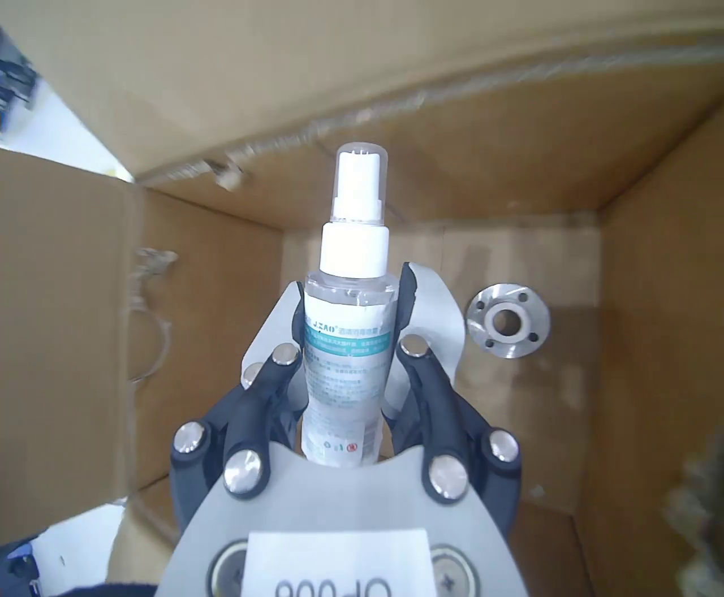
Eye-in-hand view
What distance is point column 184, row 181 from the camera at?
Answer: around 17.3 centimeters
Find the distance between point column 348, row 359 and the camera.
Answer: around 10.6 centimeters
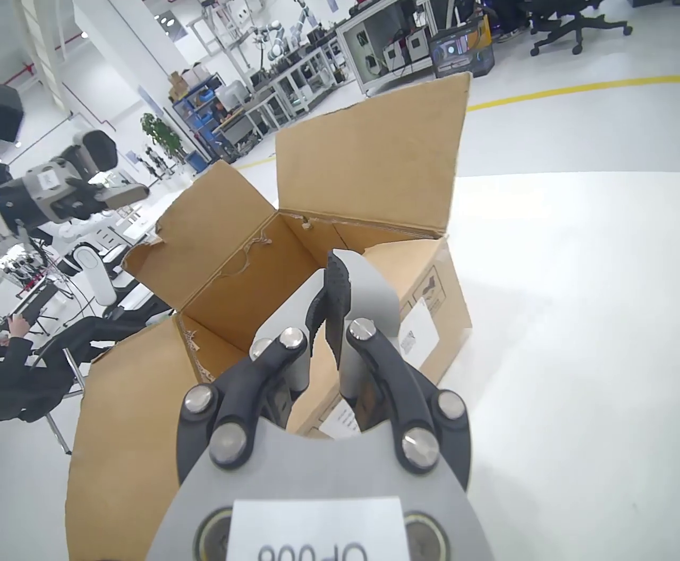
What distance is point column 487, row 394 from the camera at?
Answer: around 25.7 centimeters
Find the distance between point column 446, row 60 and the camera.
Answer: around 224.6 centimeters
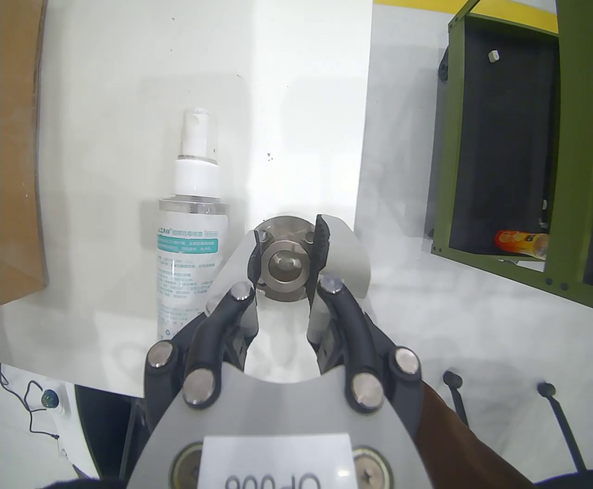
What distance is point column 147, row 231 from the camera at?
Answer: around 14.8 centimeters
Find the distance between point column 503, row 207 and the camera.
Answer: around 60.7 centimeters
